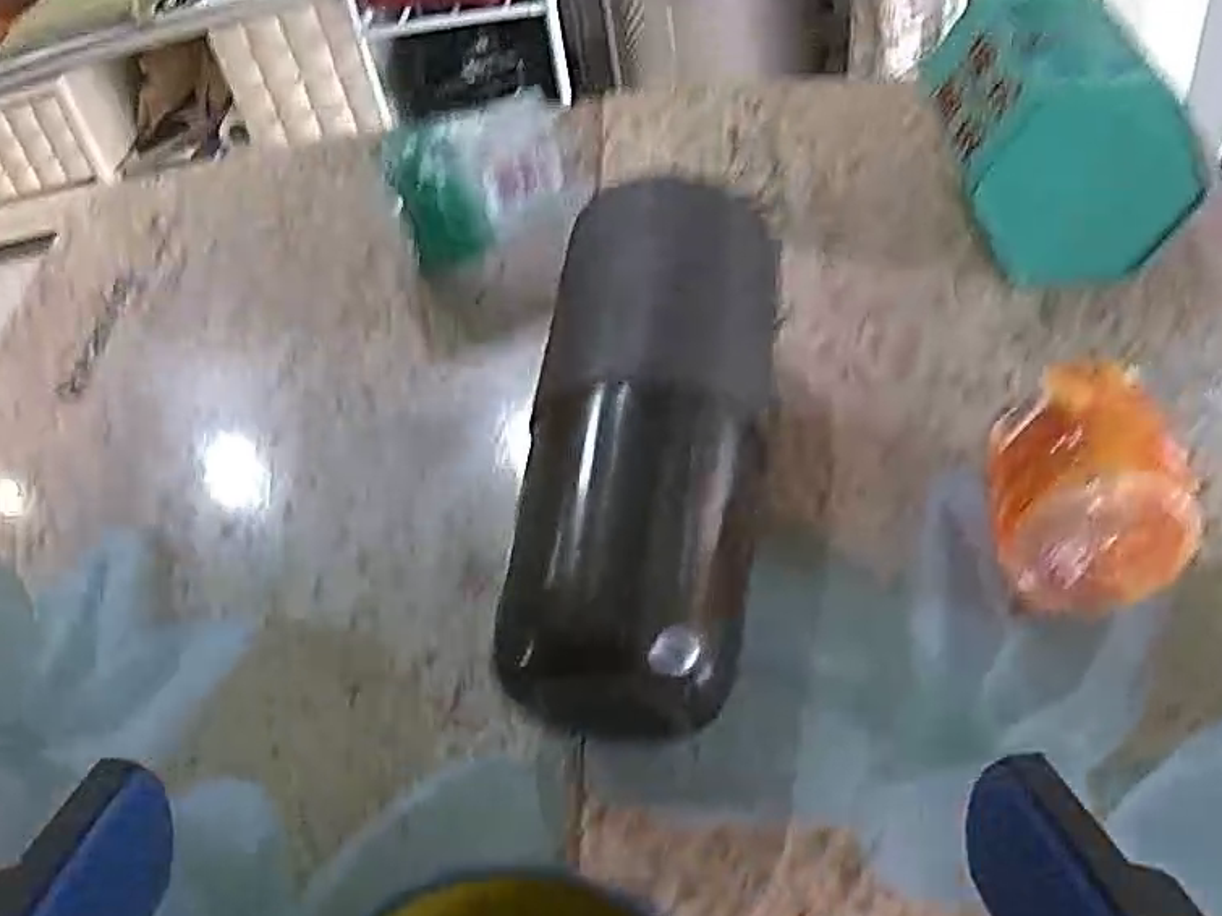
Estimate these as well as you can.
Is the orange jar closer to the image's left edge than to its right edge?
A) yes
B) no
B)
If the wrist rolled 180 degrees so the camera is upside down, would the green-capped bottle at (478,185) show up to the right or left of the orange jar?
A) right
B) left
A)
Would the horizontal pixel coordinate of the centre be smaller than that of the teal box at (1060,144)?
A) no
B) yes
B)
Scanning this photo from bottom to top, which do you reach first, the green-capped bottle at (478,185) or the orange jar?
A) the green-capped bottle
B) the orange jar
B)
